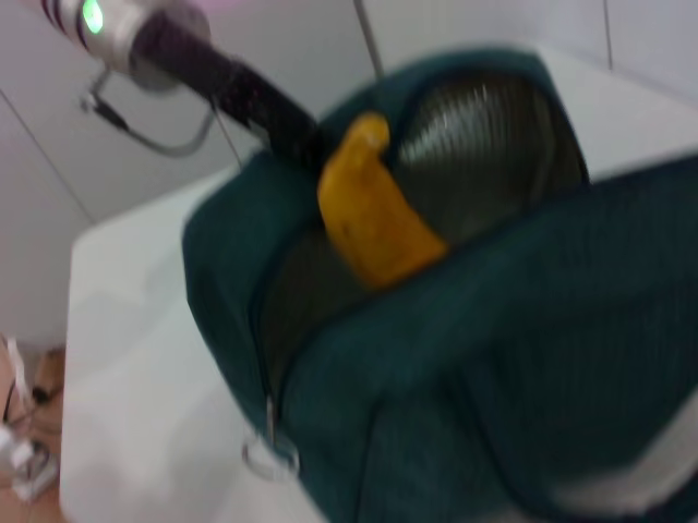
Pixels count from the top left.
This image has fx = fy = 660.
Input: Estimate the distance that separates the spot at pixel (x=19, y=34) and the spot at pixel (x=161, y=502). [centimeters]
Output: Around 115.5 cm
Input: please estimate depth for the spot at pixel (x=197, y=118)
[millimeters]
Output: Around 1478 mm
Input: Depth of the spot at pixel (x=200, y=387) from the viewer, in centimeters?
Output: Around 49.2 cm
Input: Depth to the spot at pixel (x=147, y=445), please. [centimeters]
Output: Around 46.1 cm
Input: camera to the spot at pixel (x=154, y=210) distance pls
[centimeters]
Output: Around 71.7 cm
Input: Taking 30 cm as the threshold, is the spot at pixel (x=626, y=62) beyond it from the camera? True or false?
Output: True
